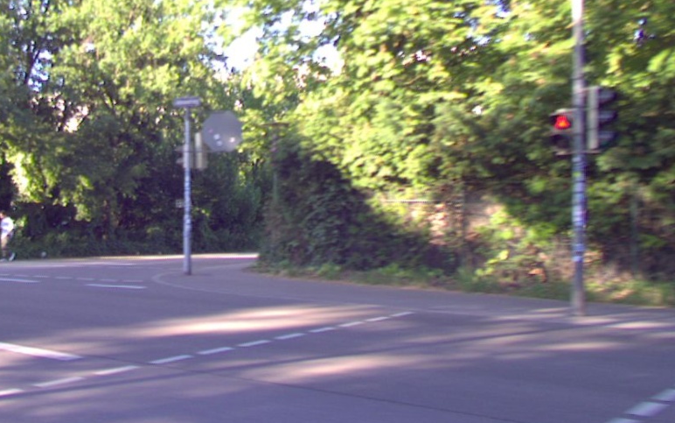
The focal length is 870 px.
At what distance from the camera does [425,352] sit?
9990mm

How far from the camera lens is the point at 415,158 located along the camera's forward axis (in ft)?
58.8

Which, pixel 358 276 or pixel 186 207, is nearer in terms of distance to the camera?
pixel 358 276

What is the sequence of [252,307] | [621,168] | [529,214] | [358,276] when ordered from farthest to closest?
[358,276] > [529,214] > [621,168] > [252,307]

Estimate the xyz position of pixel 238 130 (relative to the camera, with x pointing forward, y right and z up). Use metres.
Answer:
(19.34, -2.22, 1.75)

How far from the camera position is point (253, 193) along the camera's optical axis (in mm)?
45034

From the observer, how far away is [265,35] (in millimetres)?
16581

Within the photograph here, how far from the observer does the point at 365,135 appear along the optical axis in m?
18.2

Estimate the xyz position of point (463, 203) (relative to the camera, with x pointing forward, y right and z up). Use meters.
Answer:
(18.09, 2.39, 0.16)

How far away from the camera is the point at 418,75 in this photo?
17.5m

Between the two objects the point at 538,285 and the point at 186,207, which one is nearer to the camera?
the point at 538,285

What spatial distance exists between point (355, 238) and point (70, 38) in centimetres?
1969

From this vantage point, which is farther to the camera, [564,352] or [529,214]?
[529,214]

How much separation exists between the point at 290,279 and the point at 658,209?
6.89m

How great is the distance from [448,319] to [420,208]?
4.80m

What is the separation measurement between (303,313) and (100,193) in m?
20.8

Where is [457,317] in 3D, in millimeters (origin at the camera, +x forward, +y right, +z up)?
(13536, 1695, -1512)

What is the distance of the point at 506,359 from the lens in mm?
9706

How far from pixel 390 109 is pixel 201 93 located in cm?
1904

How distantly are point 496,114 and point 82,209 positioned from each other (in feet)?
61.2

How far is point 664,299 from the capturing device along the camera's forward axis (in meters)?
15.3

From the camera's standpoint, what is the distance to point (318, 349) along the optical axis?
1004 cm

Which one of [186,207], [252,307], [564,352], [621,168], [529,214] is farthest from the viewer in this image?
[186,207]
